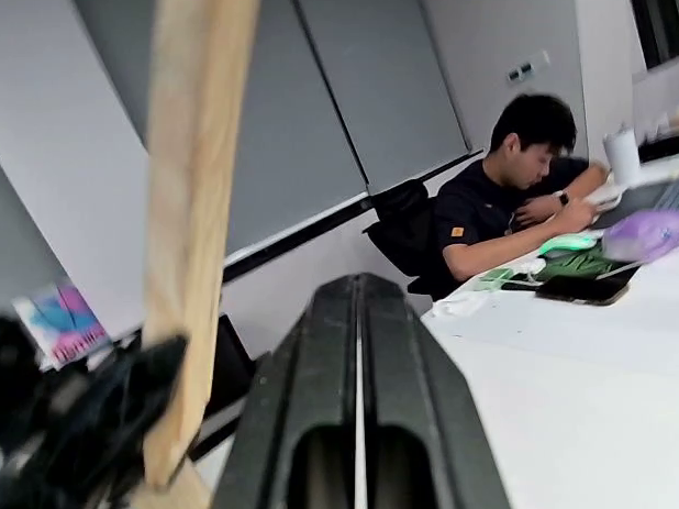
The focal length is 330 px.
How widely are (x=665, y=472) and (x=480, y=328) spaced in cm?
37.5

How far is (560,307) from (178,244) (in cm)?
66.4

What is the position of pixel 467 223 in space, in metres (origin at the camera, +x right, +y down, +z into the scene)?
(0.383, -0.092, 0.990)

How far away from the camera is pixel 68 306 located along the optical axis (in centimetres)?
128.8

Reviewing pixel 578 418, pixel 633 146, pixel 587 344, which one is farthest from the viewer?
pixel 633 146

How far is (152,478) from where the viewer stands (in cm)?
17.4

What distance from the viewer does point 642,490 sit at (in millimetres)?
277

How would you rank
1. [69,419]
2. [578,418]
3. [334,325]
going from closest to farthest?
[334,325]
[69,419]
[578,418]

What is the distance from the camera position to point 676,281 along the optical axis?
0.52 m

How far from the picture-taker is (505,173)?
41.13 inches

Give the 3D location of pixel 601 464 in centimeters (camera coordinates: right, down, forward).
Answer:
(26.3, 21.1, 31.6)

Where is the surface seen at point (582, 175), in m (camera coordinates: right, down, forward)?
(0.812, -0.263, 1.107)

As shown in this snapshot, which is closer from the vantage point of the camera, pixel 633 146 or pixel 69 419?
pixel 69 419

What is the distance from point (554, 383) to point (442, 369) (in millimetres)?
491

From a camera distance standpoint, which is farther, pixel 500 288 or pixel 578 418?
pixel 500 288

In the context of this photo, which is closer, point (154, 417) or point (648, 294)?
point (154, 417)

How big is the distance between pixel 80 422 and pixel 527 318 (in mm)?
665

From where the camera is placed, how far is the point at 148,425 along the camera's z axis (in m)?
0.16

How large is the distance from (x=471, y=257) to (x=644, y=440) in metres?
0.62

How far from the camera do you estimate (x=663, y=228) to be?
23.71 inches

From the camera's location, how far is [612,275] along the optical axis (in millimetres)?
611

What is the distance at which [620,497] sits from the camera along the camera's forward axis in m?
0.28

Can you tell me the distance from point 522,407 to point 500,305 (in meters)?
0.31
